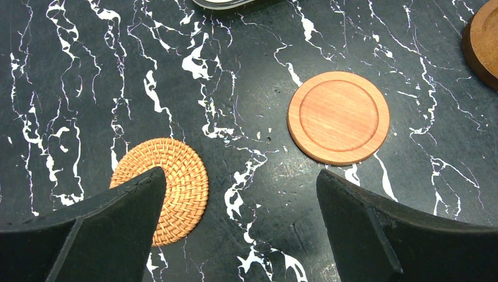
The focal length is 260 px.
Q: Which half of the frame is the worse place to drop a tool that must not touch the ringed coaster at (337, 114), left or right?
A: Right
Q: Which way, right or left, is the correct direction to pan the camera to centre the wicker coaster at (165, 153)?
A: Left
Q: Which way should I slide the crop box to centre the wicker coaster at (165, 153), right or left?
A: Left
